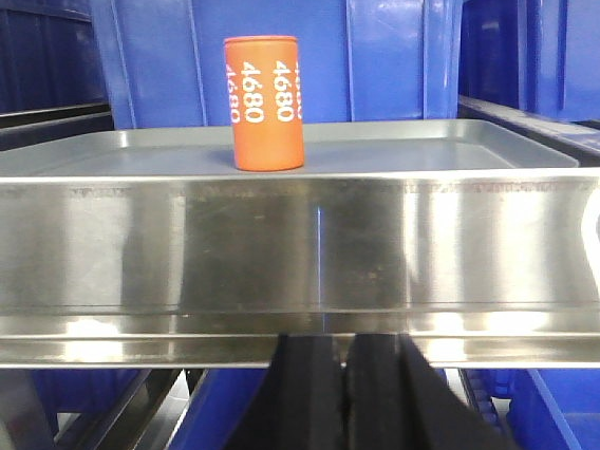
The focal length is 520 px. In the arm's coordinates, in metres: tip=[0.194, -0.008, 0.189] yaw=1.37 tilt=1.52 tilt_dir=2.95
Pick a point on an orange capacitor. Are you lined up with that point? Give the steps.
Orange capacitor: pixel (265, 102)
Spot straight below the gripper: (338, 356)
Error right in the image ≈ -0.042 m
Error up in the image ≈ 0.230 m
Image right, in the arm's axes = (cos(yaw), sin(yaw)) = (cos(1.37), sin(1.37)) = (0.199, 0.980)
Image up, in the arm's axes = (-sin(yaw), cos(yaw)) = (-0.980, 0.199)
Move = error right × image right + error up × image up = -0.042 × (0.199, 0.980) + 0.230 × (-0.980, 0.199) = (-0.234, 0.005) m
Goal = tip + move = (0.194, -0.008) + (-0.234, 0.005) = (-0.040, -0.003) m
Distance to move = √((-0.234)² + 0.005²) = 0.234 m
Lined up (within 0.02 m)? 0.234 ≥ 0.02, so no
